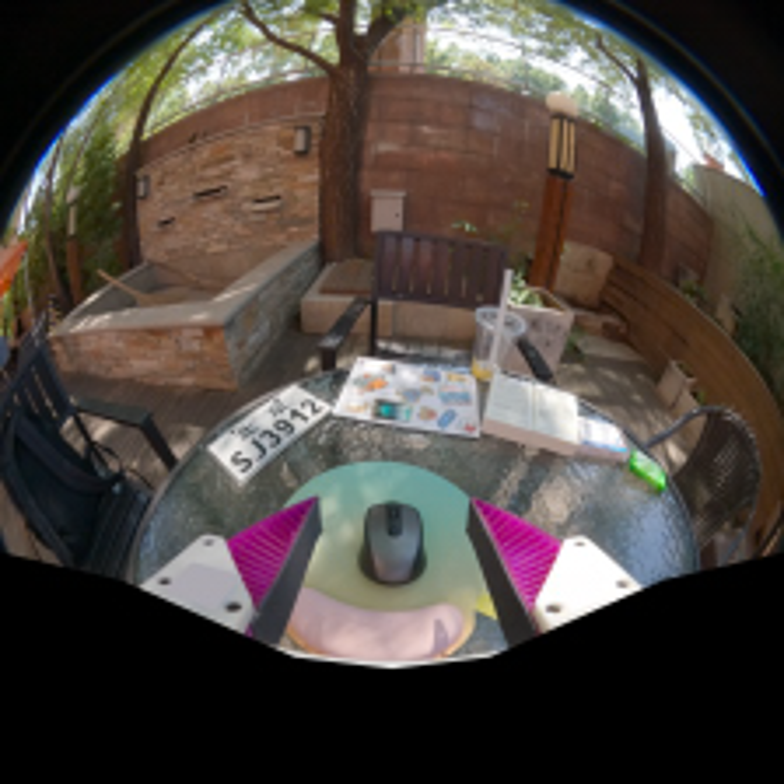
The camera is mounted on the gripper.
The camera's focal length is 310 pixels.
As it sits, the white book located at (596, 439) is 20mm tall.
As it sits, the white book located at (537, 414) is 32mm tall.
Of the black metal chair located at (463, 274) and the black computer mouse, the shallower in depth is the black computer mouse.
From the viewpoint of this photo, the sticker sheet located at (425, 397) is 477mm away.
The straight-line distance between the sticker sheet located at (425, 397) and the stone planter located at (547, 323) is 1394mm.
